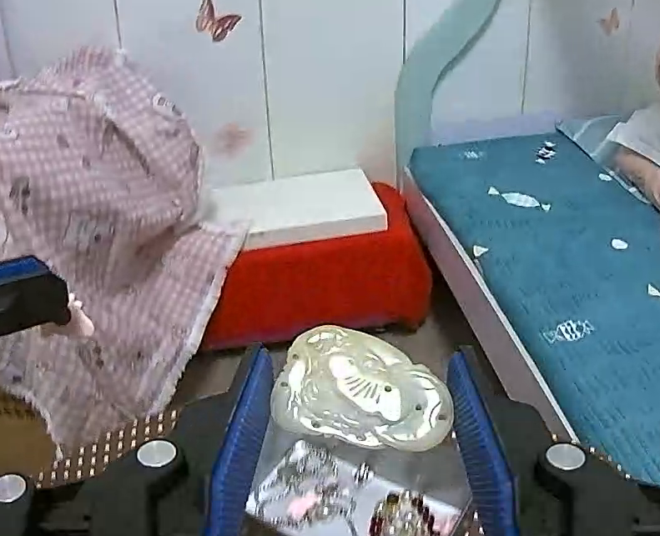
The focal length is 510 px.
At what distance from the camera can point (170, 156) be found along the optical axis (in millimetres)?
1121

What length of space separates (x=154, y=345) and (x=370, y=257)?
57.4 cm

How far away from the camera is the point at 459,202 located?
1.25 metres

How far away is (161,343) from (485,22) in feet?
4.01

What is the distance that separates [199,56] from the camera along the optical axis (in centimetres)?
130.0

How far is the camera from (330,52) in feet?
4.42

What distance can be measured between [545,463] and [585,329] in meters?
0.87

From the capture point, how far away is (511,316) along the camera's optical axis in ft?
3.03

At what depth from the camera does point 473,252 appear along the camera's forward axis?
3.581ft

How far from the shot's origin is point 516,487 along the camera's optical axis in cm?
7.2

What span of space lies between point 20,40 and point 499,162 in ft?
4.70

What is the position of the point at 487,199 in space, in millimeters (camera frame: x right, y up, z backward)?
(394, 169, -1241)

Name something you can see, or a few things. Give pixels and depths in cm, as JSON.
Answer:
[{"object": "pale carved shell-like pendant", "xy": [365, 390], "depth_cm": 11.6}, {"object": "open box", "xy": [360, 522], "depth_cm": 24.7}]

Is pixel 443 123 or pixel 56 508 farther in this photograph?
pixel 443 123

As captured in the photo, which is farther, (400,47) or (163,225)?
(400,47)

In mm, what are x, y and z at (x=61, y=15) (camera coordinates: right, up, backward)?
(-754, 676, -1154)

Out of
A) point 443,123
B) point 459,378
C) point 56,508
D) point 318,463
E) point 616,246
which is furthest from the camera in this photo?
point 443,123

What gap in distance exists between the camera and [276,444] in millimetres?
282
